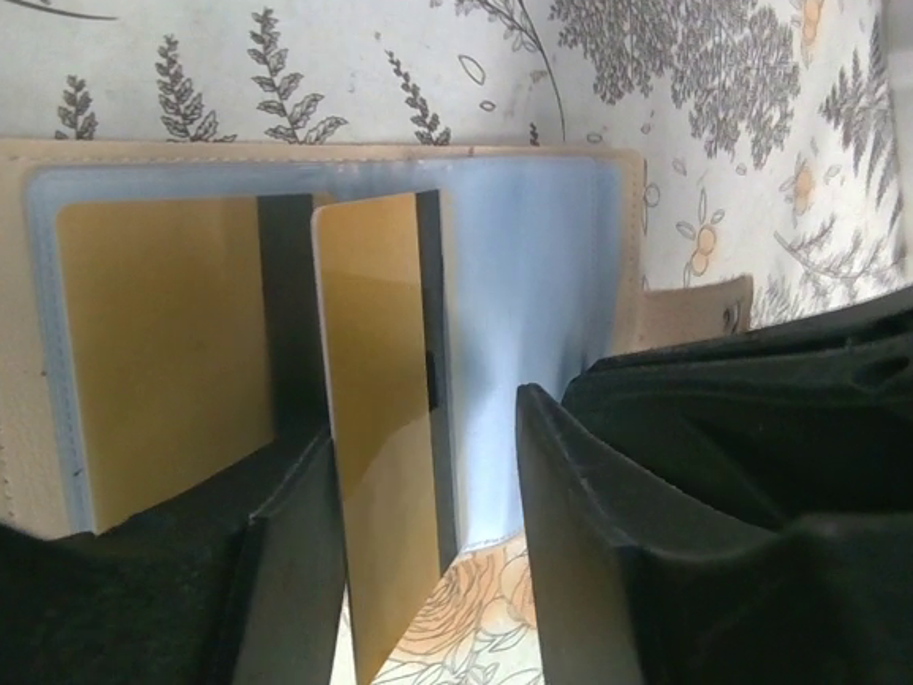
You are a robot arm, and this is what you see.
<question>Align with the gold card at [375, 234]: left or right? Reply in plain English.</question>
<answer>From what I can see, left.</answer>
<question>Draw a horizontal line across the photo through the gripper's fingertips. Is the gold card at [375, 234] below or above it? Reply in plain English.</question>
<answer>In the photo, the gold card at [375, 234] is above the gripper's fingertips.</answer>
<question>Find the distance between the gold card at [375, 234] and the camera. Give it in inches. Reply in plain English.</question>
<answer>Its depth is about 5 inches.</answer>
